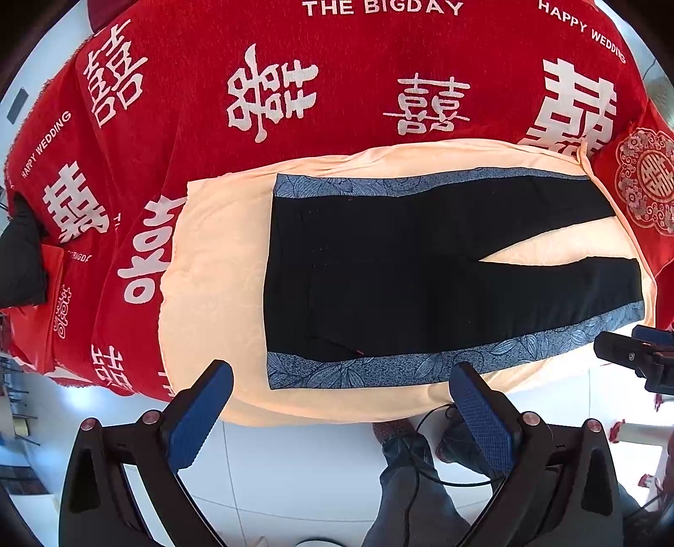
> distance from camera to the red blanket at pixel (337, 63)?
356 mm
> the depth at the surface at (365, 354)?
345 mm
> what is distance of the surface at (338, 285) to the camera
378 mm
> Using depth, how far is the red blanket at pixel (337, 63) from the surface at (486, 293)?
483 mm
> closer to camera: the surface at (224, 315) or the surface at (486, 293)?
The surface at (486, 293)
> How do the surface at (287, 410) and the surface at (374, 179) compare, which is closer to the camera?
The surface at (287, 410)
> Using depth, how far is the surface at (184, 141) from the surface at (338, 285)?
464 mm
